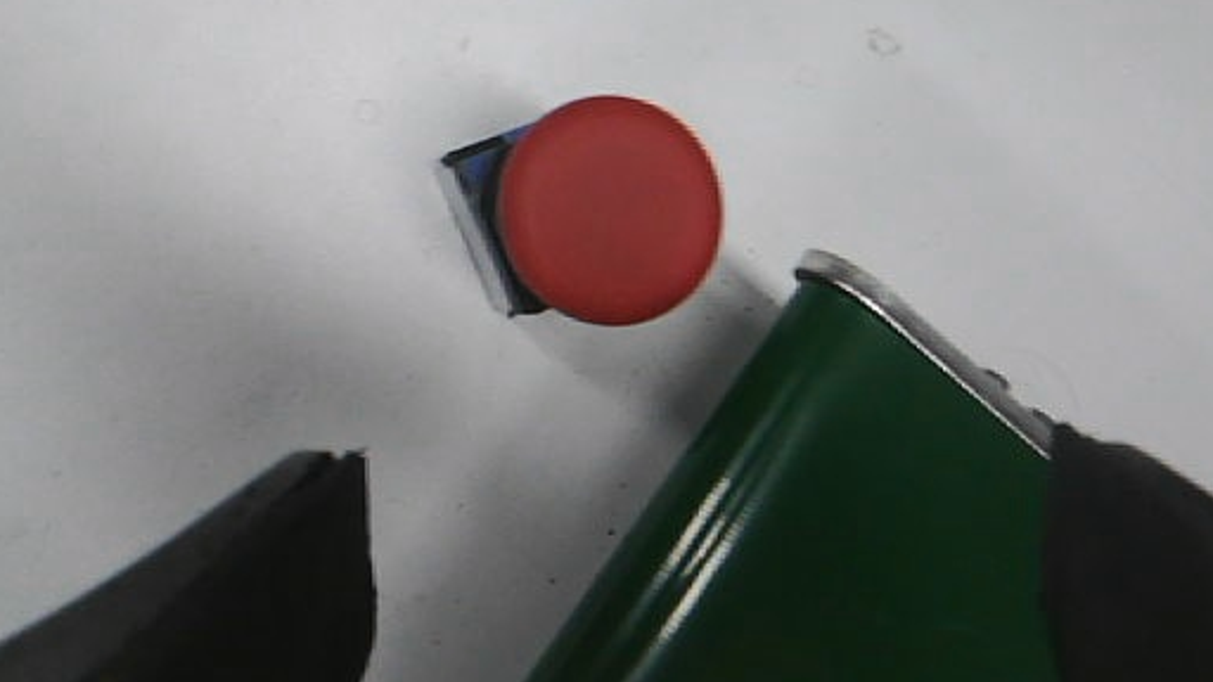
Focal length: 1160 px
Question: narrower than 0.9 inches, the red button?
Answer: No.

